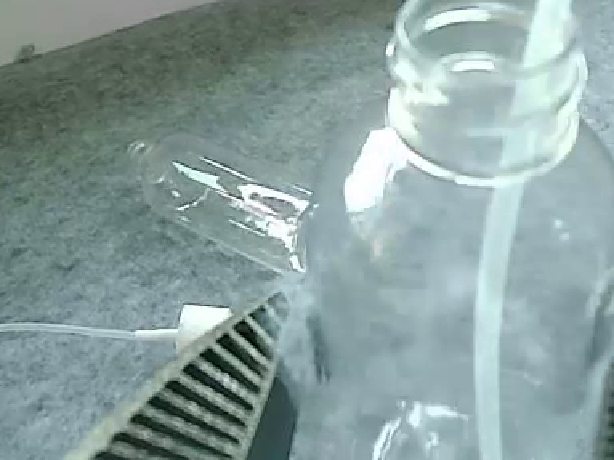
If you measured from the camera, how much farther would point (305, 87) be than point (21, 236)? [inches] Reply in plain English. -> It's 4.3 inches farther away.
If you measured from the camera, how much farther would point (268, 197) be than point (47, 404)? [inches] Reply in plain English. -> It's 3.6 inches farther away.
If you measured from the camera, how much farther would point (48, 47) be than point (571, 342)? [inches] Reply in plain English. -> It's 14.8 inches farther away.
